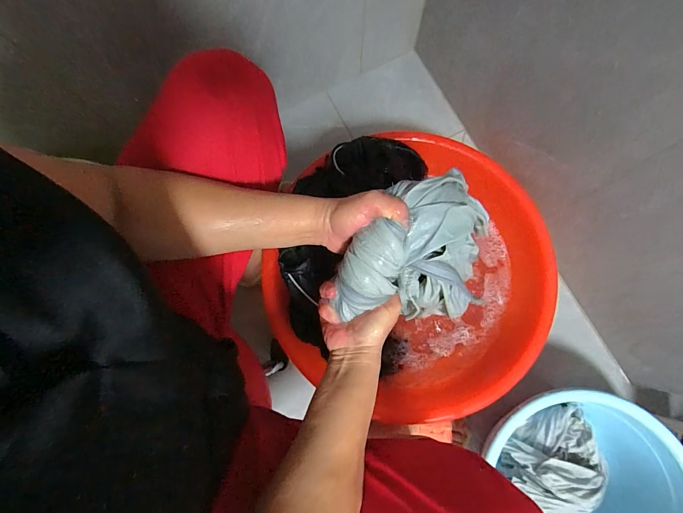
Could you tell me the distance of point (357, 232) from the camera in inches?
13.78

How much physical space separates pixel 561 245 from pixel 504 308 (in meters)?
0.184

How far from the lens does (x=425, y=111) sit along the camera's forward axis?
824mm

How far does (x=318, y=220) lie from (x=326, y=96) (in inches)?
21.17

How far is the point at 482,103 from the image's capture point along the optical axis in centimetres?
73.5

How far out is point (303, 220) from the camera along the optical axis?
0.364 m

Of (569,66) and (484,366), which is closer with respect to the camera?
(569,66)

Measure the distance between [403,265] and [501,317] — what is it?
0.423 m

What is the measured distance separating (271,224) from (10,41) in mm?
444

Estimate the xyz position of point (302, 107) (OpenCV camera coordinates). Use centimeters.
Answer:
(-8.8, -34.0, 79.4)

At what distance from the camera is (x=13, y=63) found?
0.467 metres

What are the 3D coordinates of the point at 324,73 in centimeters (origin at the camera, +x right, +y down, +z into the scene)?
(-3.6, -39.8, 75.6)

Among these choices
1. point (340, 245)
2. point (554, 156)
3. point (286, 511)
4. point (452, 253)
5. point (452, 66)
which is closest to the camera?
point (286, 511)

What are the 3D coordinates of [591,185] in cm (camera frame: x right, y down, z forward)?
(41.9, -11.9, 58.2)

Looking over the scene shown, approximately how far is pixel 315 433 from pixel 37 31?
2.036 ft

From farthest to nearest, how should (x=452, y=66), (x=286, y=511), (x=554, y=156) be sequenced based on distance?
(x=452, y=66)
(x=554, y=156)
(x=286, y=511)

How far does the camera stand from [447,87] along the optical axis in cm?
80.6

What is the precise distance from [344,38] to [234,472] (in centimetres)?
76.4

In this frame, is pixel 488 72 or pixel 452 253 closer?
pixel 452 253

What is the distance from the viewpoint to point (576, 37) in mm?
496

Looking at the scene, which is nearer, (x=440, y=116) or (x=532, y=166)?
(x=532, y=166)

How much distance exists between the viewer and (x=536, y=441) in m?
0.630

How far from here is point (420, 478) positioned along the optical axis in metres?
0.306
